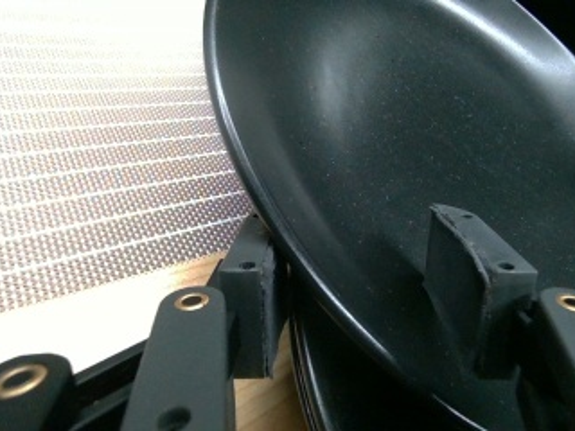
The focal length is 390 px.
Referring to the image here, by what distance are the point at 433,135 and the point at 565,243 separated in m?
0.071

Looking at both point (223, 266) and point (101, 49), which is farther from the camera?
point (101, 49)

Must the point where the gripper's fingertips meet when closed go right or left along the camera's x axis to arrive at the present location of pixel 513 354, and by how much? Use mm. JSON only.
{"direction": "right", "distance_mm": 22}

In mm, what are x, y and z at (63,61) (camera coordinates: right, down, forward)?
(-105, -72, 193)

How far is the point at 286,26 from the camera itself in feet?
0.406

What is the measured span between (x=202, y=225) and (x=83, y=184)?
1.75 inches

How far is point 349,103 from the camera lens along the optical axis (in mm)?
133

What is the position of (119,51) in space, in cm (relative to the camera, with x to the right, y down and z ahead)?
(-8.7, -8.6, 21.2)

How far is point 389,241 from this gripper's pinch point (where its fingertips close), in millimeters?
12

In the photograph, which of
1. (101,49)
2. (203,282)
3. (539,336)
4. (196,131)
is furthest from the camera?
(101,49)

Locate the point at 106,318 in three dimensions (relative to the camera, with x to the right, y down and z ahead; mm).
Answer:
(-52, 30, 117)

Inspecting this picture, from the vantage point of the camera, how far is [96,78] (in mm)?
191

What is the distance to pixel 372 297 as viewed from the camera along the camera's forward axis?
0.295 feet

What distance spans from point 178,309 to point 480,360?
0.055 metres

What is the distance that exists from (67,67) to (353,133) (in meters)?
0.146

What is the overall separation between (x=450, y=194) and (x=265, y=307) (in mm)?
93

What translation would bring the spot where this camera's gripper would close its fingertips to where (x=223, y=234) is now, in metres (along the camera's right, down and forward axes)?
(-0.043, -0.001, 0.036)

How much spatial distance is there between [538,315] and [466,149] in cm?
11.3

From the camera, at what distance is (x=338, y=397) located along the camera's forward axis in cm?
8.0

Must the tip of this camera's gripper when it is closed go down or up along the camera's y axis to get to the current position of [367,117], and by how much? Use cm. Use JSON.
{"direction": "up", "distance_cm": 4.2}

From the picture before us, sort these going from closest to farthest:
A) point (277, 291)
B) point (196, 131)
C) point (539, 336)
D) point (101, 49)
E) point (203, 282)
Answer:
point (539, 336), point (277, 291), point (203, 282), point (196, 131), point (101, 49)

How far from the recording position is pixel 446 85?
170 millimetres

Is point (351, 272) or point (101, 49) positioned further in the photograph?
point (101, 49)

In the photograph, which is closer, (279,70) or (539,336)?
(539,336)

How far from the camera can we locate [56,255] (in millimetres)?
126

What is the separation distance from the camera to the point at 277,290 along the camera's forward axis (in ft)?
0.274

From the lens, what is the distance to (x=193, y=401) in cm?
4.9
